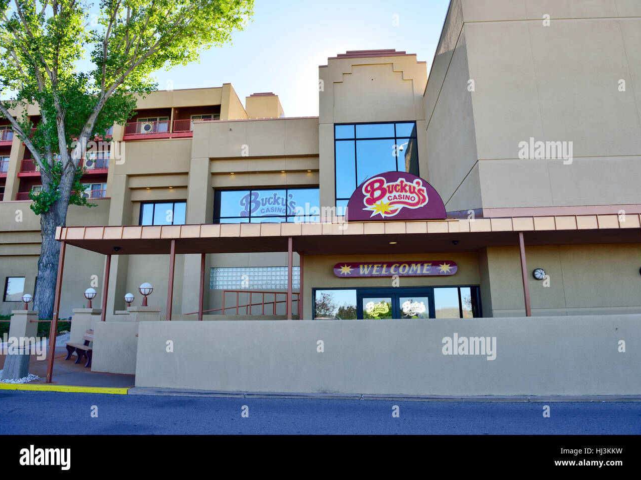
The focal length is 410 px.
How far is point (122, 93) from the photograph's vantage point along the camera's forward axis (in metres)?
20.6

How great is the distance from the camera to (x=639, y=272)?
33.9 feet

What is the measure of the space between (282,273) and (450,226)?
10.3 m

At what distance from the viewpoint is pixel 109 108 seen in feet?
64.8

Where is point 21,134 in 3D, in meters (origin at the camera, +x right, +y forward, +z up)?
(-13.63, 18.63, 4.82)

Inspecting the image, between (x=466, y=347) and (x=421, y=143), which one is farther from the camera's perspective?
(x=421, y=143)

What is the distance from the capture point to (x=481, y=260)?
11.4m

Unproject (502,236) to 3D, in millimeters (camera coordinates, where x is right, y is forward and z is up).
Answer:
(4264, 9541, 71)

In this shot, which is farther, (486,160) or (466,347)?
(486,160)

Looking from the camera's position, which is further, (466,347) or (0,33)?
(0,33)

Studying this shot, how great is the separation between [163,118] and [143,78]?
4.85m

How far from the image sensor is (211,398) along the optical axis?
8065 millimetres

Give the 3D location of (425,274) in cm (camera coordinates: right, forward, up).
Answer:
(309, 1197, -100)

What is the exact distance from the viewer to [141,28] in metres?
19.2

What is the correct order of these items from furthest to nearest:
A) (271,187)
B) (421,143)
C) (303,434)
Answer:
(271,187)
(421,143)
(303,434)

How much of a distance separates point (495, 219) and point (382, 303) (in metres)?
4.69

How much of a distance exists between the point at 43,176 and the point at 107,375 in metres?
12.3

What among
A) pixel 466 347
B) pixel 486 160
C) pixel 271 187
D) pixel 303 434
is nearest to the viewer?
pixel 303 434

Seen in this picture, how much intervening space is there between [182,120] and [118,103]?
542cm

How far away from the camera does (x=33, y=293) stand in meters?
23.0

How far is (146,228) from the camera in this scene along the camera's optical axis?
9521mm

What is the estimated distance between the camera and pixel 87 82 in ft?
63.1

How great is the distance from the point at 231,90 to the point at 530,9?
1746cm
